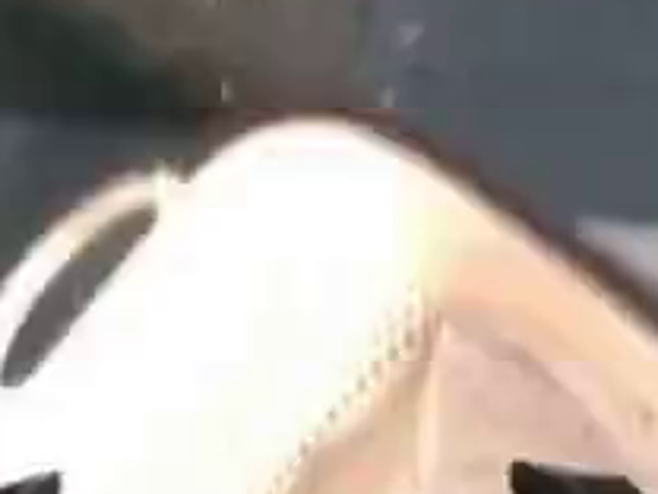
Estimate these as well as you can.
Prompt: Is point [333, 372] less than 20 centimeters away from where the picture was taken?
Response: No

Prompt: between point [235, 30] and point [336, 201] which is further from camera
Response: Point [235, 30]

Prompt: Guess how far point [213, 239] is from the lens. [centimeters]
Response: 44.2 centimeters

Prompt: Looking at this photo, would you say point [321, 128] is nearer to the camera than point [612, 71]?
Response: Yes

